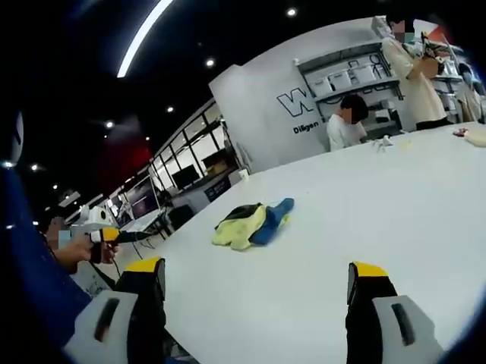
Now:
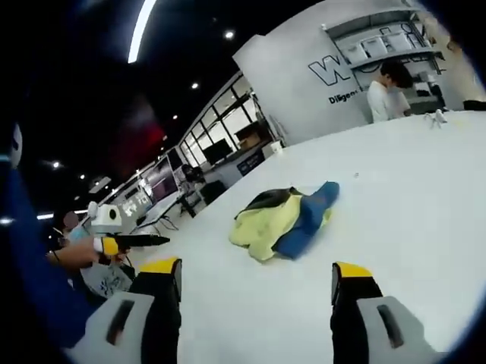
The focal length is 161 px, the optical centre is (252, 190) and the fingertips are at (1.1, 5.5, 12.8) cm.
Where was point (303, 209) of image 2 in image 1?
[268, 214]
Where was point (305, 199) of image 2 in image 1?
[269, 208]
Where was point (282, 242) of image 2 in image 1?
[255, 235]
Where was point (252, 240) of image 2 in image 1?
[233, 238]
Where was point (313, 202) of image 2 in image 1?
[274, 209]
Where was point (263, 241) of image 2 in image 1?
[241, 237]
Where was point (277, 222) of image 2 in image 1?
[251, 222]
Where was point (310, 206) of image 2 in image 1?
[273, 211]
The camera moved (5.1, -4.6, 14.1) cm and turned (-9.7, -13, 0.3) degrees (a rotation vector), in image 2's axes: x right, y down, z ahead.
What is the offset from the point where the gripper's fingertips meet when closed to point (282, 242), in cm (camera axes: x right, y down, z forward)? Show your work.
Same point in image 1: (255, 235)
Lens distortion: small
Corrected for the turn = (255, 235) rotated by (9.7, 13, -0.3) degrees = (292, 207)
Disparity in y = 207 - 242 = -35 px
Pixels from centre = 207 - 190 = 17 px
Depth = (focal length * move down - pixels from centre * move ahead) / disparity = (161 * (-4.6) - 17 * 14.1) / (-35) = (-740.6 - 239.7) / (-35) = -980.3 / (-35) = 28.0 cm
Right of the camera ~ 5.4 cm
Down from the camera ~ 9.5 cm
Offset = (right, down, depth) - fingertips = (5.4, 9.5, 28.0) - (1.1, 5.5, 12.8) = (4.3, 4.0, 15.2) cm
Would closing now pinch that exact spot? no
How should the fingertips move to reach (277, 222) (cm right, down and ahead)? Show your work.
Same point in image 1: (251, 222)
Lens distortion: small
Corrected for the turn = (251, 222) rotated by (9.7, 13, -0.3) degrees = (288, 195)
Disparity in y = 195 - 222 = -27 px
Pixels from centre = 195 - 190 = 5 px
Depth = (focal length * move down - pixels from centre * move ahead) / disparity = (161 * (-4.6) - 5 * 14.1) / (-27) = (-740.6 - 70.5) / (-27) = -811.1 / (-27) = 30.0 cm
Right of the camera ~ 4.8 cm
Down from the camera ~ 6.2 cm
Offset = (right, down, depth) - fingertips = (4.8, 6.2, 30.0) - (1.1, 5.5, 12.8) = (3.7, 0.7, 17.2) cm
Would closing now pinch that exact spot? no
